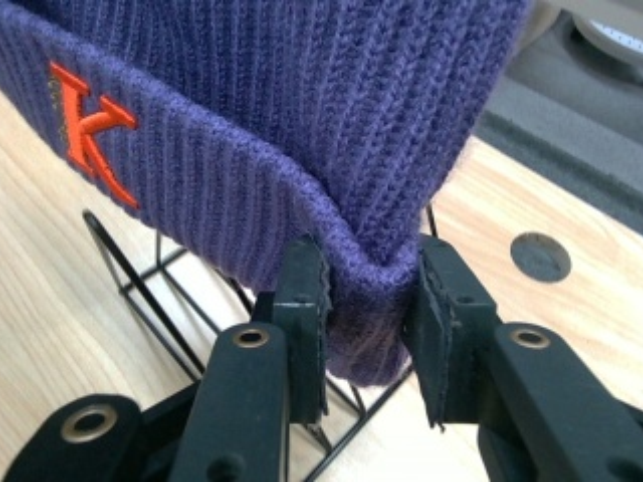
* **camera range to pixel (x=354, y=231):** 9cm
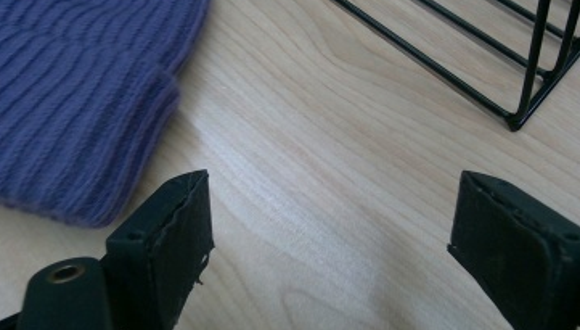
* **camera range to pixel (x=32, y=13):** 15cm
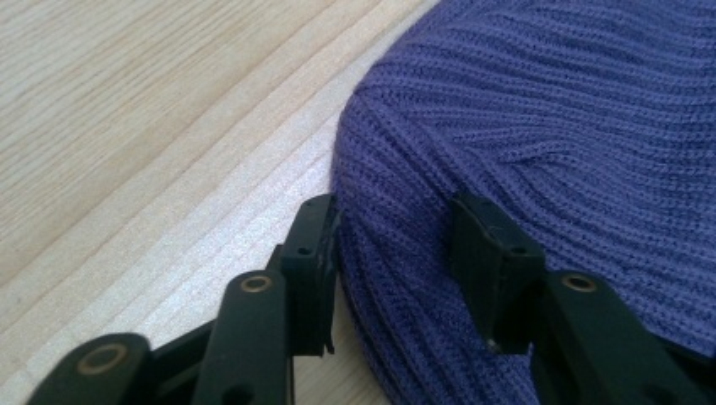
* **camera range to pixel (x=605, y=269):** 10cm
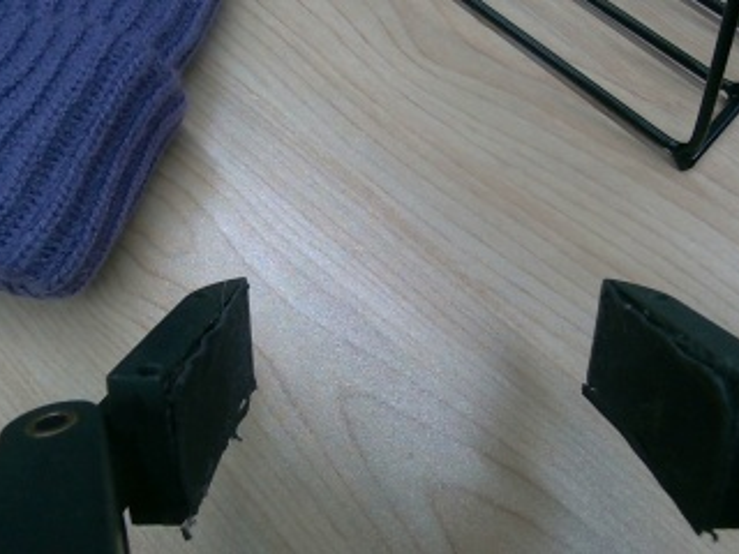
* **camera range to pixel (x=3, y=342):** 12cm
